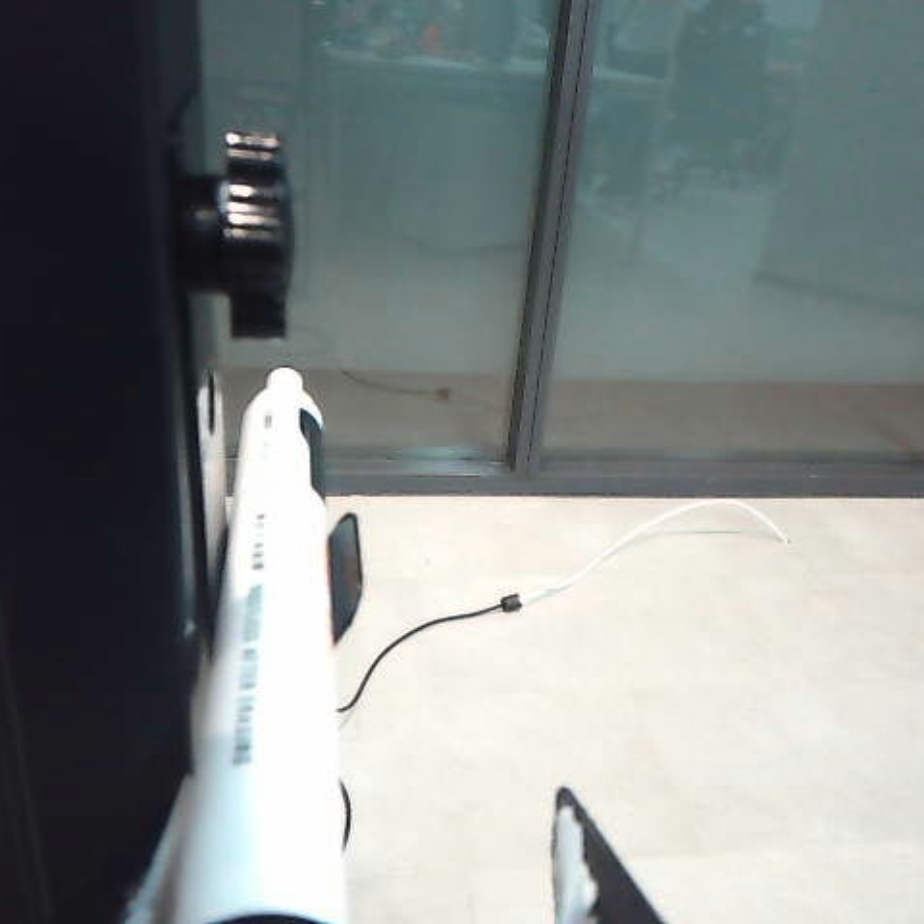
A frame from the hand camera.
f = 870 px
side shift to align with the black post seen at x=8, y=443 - left by 0.04 m
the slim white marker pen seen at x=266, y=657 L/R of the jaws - left
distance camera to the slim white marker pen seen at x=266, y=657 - 0.10 m
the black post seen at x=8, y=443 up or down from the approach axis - up
